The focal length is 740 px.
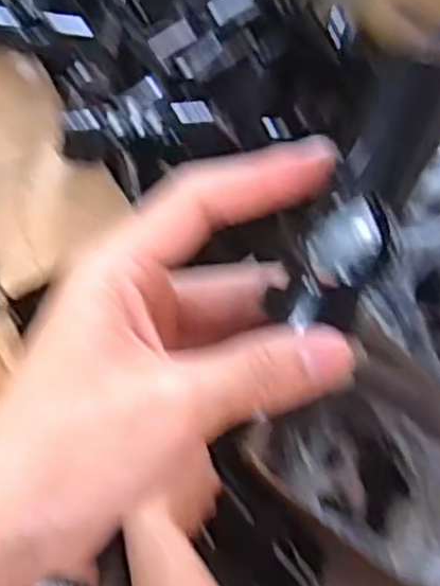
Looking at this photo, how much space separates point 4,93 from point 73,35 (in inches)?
3.40

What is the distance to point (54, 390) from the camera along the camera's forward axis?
0.713 ft

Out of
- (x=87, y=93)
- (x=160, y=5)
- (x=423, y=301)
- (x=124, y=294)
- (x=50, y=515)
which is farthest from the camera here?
(x=423, y=301)

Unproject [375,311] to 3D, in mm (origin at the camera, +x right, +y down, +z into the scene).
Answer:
(140, 15, 705)

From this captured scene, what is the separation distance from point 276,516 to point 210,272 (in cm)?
50.6

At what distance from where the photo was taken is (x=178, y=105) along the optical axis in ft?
2.131

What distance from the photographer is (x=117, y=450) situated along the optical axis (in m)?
0.213

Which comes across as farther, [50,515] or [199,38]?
[199,38]

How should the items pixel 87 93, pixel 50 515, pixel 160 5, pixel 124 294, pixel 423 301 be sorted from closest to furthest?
pixel 50 515 → pixel 124 294 → pixel 87 93 → pixel 160 5 → pixel 423 301

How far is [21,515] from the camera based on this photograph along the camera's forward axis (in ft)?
0.691

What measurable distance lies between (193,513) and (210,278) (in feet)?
1.397

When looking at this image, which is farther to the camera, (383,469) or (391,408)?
(383,469)

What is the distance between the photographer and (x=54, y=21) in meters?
0.674

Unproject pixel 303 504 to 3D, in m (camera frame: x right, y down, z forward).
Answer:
(0.072, 0.189, 0.691)

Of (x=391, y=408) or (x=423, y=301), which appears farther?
(x=423, y=301)

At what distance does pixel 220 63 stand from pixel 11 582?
614 millimetres

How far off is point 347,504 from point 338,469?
0.034 m

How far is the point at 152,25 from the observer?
703 mm

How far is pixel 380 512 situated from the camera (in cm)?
78.9

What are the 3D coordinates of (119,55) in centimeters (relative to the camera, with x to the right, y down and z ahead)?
(-9.4, -22.1, 67.3)

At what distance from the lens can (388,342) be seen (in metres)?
0.693

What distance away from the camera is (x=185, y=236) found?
0.246m

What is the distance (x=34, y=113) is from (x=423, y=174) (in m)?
0.375
